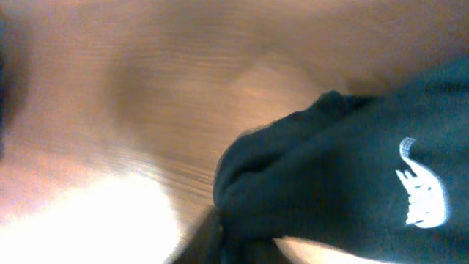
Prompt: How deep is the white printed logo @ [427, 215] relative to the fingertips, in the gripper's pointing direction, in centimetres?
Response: 9.1 cm

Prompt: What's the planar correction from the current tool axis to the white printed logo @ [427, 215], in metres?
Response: 0.175 m to the right, then 0.086 m down

